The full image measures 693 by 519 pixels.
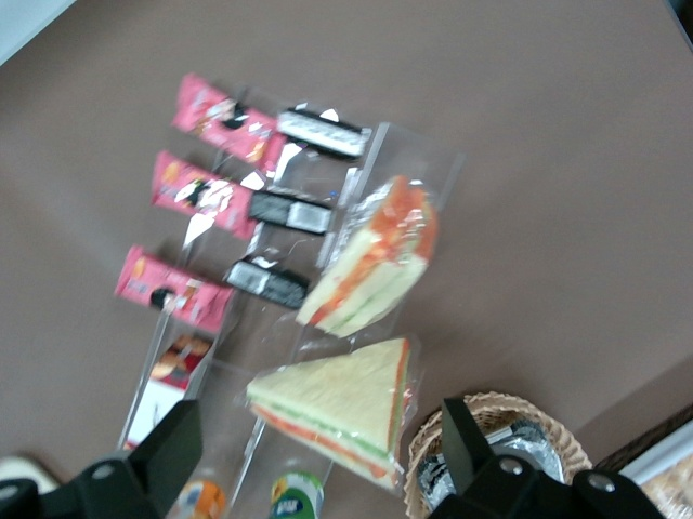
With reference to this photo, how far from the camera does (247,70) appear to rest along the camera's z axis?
484mm

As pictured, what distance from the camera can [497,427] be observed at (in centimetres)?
49.2

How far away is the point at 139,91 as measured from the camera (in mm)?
487

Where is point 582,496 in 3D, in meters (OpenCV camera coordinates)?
(0.049, 0.050, 0.087)

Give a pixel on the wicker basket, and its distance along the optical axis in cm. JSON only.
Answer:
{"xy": [420, 476], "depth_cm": 49.9}

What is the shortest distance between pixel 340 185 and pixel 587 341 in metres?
0.376

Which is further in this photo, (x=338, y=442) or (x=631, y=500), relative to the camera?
(x=338, y=442)

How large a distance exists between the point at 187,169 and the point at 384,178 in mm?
223

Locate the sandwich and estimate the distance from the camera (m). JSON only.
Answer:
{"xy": [378, 253], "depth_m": 0.266}

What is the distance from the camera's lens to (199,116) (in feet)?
1.398

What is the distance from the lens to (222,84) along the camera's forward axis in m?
0.486

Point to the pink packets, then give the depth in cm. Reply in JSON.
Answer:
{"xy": [194, 194], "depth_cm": 43.9}

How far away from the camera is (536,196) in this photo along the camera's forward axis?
50.8cm

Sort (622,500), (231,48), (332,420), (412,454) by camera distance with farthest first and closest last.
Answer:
(412,454) → (231,48) → (332,420) → (622,500)

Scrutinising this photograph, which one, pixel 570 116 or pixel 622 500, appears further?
pixel 570 116

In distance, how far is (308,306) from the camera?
13.52 inches

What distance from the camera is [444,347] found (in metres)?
0.539

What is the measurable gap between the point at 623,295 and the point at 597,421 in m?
0.175

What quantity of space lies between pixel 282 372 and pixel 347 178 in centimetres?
24.7

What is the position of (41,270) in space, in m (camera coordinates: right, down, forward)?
(-0.390, 0.014, 0.521)
